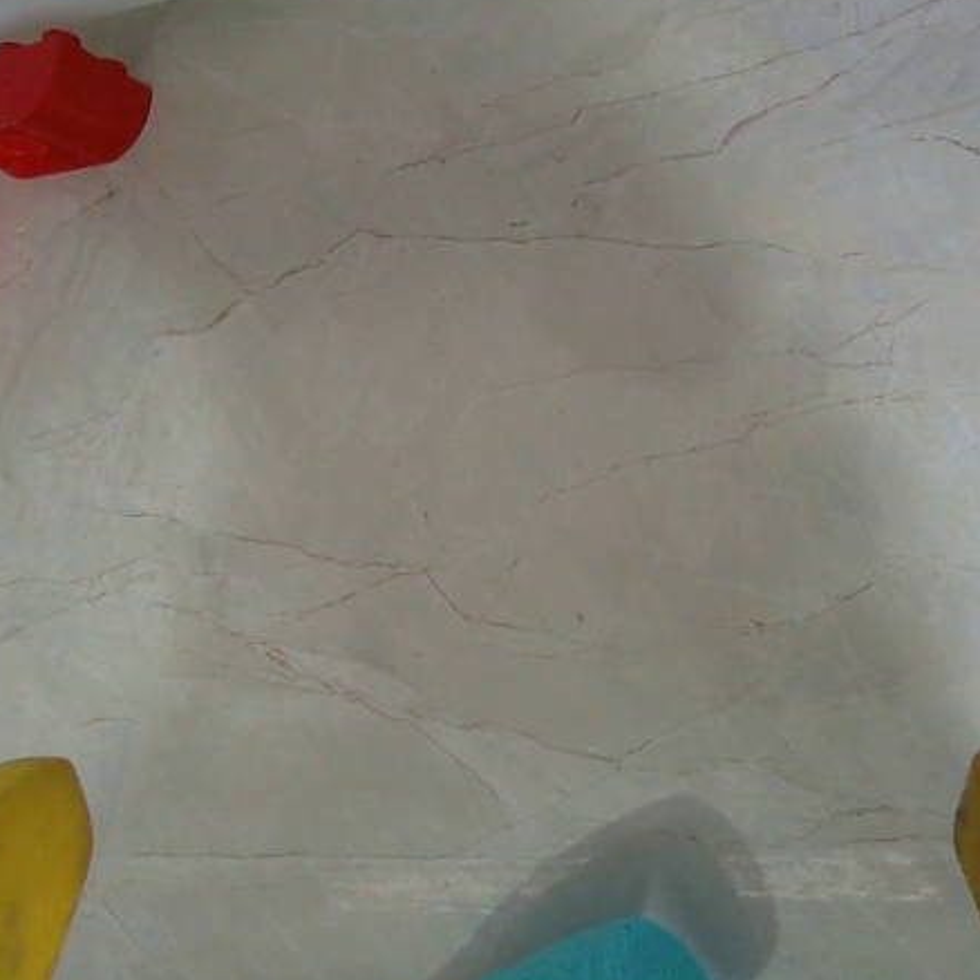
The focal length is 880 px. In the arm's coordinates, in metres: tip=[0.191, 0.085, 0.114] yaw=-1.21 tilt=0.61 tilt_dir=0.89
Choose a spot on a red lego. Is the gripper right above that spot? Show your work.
Red lego: at (41, 108)
Where the gripper would land: (678, 654)
Offset right in the image ≈ -0.151 m
Offset up in the image ≈ 0.135 m
Image right, in the arm's axes = (cos(yaw), sin(yaw)) = (cos(-1.21), sin(-1.21)) = (0.353, -0.936)
Image up, in the arm's axes = (-sin(yaw), cos(yaw)) = (0.936, 0.353)
Move = offset right · image right + offset up · image up = -0.151 · (0.353, -0.936) + 0.135 · (0.936, 0.353) = (0.073, 0.189) m
Goal = tip + move = (0.191, 0.085) + (0.073, 0.189) = (0.264, 0.274) m
Length of the move = √(0.073² + 0.189²) = 0.203 m
Lined up (within 0.02 m)? 0.203 ≥ 0.02, so no
